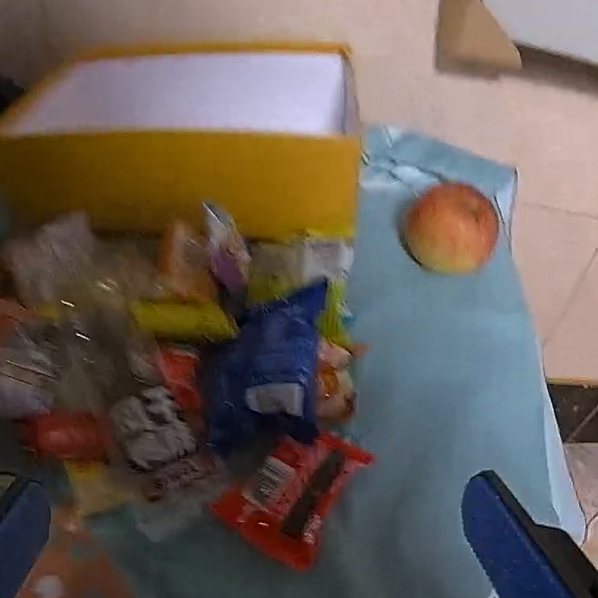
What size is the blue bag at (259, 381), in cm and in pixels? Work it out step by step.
Actual size ≈ 9.6 cm
Edge pixels: (254, 448), (265, 303)
Size in pixels = √((265 - 254)² + (448 - 303)²) = 145 px
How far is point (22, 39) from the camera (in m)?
0.499
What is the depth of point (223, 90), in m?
0.523
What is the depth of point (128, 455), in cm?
25.7
